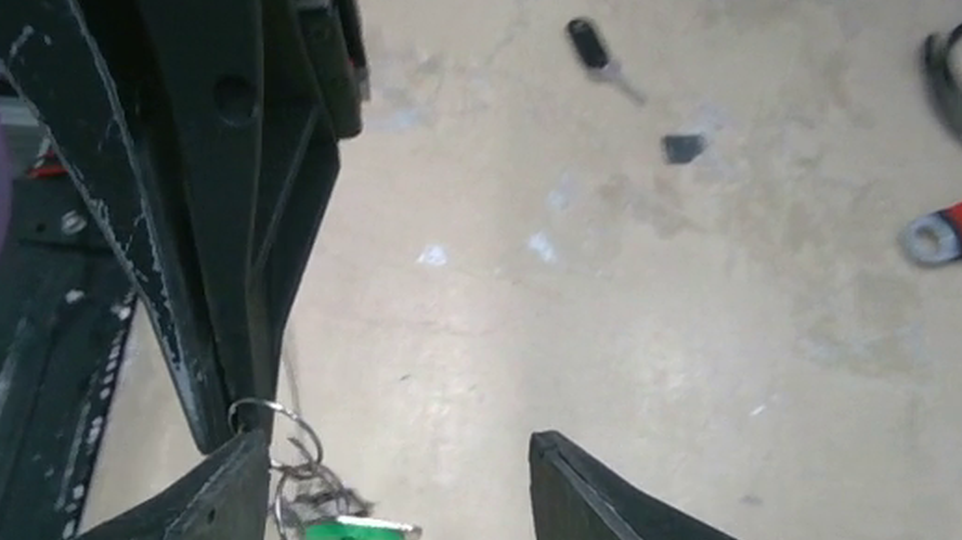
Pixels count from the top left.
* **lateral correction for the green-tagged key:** left
